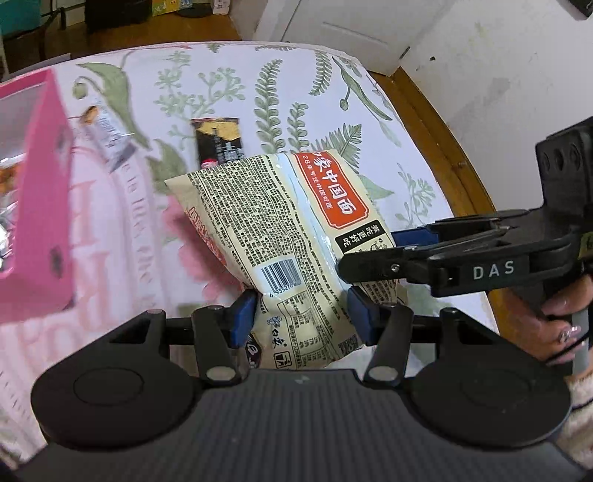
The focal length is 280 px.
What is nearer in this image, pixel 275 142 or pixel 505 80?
pixel 275 142

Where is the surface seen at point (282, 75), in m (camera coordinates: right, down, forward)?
(-0.029, -0.252, 0.406)

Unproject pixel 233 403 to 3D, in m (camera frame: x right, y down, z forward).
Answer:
(-0.014, 0.038, 0.050)

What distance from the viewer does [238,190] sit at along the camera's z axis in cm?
16.3

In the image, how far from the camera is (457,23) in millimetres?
1058

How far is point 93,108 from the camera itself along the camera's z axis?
23.2 centimetres

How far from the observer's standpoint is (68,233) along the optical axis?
197 mm

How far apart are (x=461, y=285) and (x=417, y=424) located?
84mm

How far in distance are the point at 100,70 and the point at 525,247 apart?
1.683 feet

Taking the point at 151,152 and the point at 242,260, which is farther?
the point at 151,152

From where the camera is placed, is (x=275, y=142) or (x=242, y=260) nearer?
(x=242, y=260)

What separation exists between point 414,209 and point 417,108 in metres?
1.439

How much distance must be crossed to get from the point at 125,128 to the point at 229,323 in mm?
288

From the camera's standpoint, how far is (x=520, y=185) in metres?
1.080

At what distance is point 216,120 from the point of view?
311 millimetres

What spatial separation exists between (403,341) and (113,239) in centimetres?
25.4

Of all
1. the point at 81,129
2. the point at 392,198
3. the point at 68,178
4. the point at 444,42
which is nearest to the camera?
the point at 68,178

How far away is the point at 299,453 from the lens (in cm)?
3.8

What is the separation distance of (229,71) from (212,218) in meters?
0.327

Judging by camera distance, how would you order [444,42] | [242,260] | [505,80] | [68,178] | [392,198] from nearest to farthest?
1. [242,260]
2. [68,178]
3. [392,198]
4. [505,80]
5. [444,42]

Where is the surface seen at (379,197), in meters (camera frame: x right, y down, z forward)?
(0.106, -0.041, 0.360)

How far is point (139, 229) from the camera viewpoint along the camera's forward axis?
0.762 ft

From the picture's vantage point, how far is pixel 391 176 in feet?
1.273
